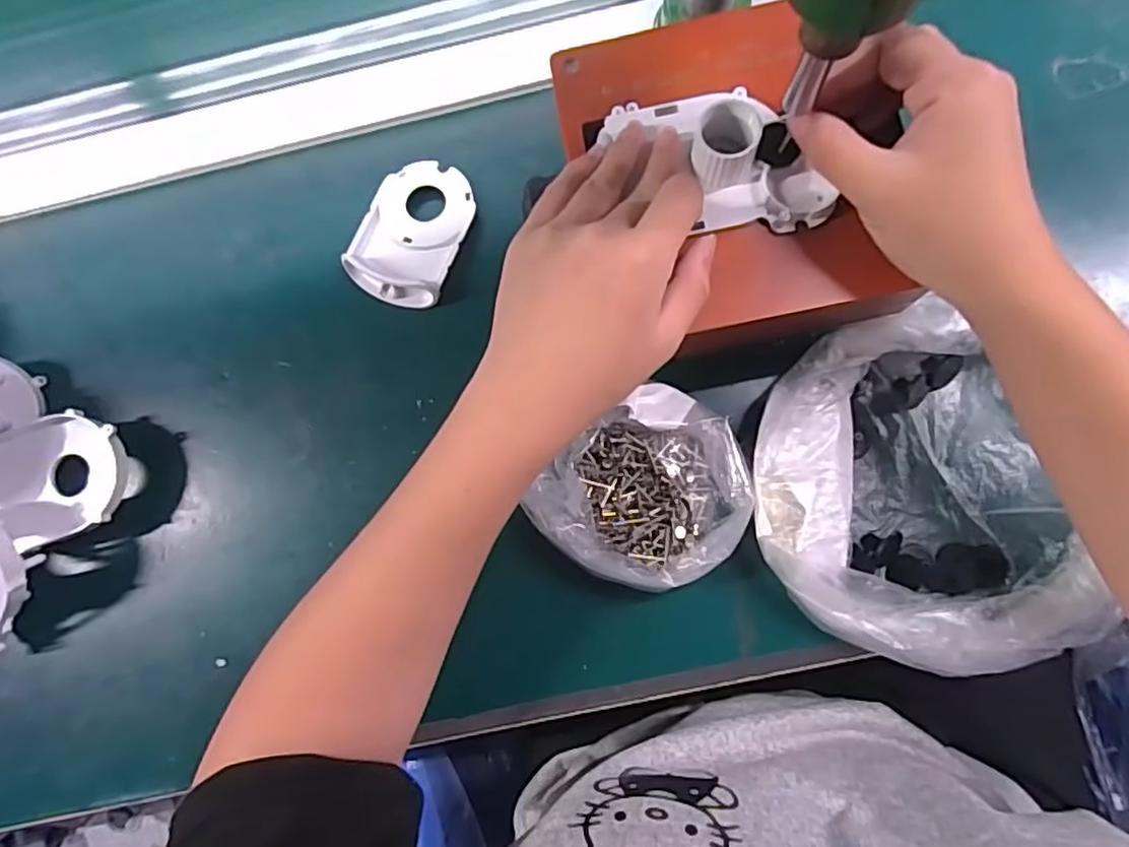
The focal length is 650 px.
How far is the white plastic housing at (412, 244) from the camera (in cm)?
37.2
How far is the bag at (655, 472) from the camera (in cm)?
33.2
